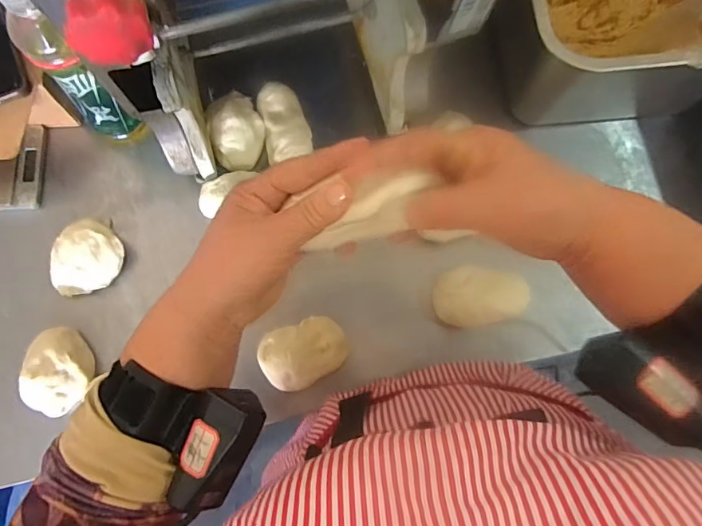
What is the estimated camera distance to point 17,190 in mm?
550

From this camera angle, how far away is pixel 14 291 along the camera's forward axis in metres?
0.530

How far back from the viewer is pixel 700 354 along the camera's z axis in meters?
0.272

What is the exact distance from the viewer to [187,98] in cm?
47.0

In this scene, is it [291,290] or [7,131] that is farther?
[291,290]

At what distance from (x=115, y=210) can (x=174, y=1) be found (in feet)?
0.785

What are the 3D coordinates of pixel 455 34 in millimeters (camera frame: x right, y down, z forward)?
(85, -189, 419)

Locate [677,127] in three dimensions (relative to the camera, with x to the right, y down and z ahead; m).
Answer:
(0.377, -0.158, 0.608)

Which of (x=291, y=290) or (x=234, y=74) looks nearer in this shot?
(x=234, y=74)

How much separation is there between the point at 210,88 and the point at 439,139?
1.376 feet

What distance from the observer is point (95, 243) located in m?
0.512

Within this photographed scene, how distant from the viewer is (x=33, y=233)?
21.51 inches

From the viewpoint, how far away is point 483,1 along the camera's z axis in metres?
0.387

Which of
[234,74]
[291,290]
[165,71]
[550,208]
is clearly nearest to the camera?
[550,208]

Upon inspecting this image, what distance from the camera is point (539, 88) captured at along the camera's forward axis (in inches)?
21.35

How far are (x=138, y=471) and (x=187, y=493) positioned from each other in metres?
0.031

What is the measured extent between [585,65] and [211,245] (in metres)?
0.381

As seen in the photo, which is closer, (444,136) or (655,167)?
(444,136)

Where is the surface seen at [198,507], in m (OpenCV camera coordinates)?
(-0.087, 0.138, 0.277)

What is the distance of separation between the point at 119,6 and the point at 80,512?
27.2 centimetres

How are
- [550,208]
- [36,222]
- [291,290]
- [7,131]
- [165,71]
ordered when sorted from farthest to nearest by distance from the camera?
1. [291,290]
2. [36,222]
3. [7,131]
4. [165,71]
5. [550,208]

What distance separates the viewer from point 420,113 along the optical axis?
0.745 meters

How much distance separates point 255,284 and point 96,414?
0.382 ft
